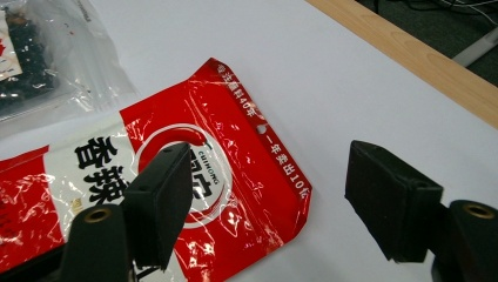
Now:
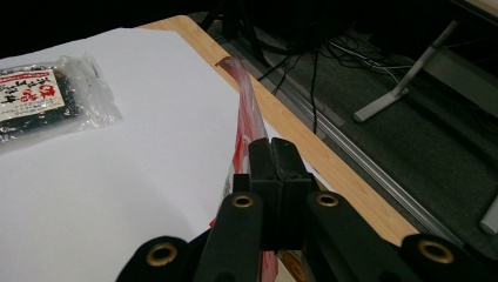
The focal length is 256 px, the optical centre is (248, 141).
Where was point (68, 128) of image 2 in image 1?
[35, 117]
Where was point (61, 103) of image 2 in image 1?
[16, 70]
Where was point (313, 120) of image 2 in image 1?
hidden
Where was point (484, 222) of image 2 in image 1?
out of view
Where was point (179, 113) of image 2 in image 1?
[241, 72]
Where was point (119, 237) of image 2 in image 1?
out of view
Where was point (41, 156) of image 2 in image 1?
out of view
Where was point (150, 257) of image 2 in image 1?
on the gripper
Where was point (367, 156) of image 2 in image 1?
hidden
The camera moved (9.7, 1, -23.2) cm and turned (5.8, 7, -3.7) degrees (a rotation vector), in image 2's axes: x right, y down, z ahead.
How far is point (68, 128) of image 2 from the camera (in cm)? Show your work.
Same point in image 1: (35, 117)
Lens distortion: small
Without the rotation = (35, 117) rotated by (-5.8, -7, 3.7) degrees = (-21, 125)
Shift in x = -21 - 68 = -89 px
Pixels from centre = -21 - 248 = -269 px
Depth = (focal length · move right - pixels from centre · move ahead) / shift = (256 · 9.7 - (-269) · (-23.2)) / (-89) = (2483.2 - 6240.8) / (-89) = -3757.6 / (-89) = 42.2 cm
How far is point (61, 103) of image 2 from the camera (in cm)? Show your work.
Same point in image 1: (16, 70)
Lens distortion: small
Without the rotation = (16, 70) rotated by (-5.8, -7, 3.7) degrees = (-35, 73)
Shift in x = -35 - 61 = -96 px
Pixels from centre = -35 - 248 = -283 px
Depth = (focal length · move right - pixels from centre · move ahead) / shift = (256 · 9.7 - (-283) · (-23.2)) / (-96) = (2483.2 - 6565.6) / (-96) = -4082.4 / (-96) = 42.5 cm
